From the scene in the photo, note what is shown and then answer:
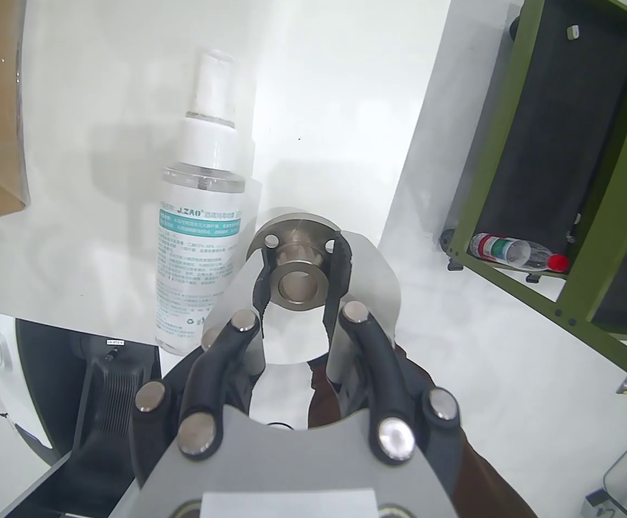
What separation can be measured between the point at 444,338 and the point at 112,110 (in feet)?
3.532

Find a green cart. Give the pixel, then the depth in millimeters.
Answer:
[565, 156], 641 millimeters

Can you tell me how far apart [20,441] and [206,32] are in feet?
5.743

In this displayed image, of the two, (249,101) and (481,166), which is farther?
(481,166)

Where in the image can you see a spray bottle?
(203, 234)

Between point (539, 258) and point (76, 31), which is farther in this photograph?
point (539, 258)

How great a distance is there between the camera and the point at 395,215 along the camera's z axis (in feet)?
2.585

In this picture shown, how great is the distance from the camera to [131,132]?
0.162 metres

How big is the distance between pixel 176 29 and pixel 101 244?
0.501 feet

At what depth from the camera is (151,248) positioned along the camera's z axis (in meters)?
0.187

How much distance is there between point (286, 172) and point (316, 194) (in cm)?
2.6

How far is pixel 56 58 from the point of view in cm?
14.2

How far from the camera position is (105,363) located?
0.581 m

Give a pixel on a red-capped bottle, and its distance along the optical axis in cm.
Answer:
(516, 252), 59.8 cm

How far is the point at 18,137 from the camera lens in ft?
0.494

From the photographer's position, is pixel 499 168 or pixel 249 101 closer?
pixel 249 101

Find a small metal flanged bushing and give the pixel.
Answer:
(295, 287)

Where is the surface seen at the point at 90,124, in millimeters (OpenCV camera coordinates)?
(-147, -88, 157)

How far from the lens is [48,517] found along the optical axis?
45.7 centimetres

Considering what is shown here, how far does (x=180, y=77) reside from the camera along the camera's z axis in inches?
6.13

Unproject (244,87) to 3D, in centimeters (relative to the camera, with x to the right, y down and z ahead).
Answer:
(-4.4, -10.6, 15.8)
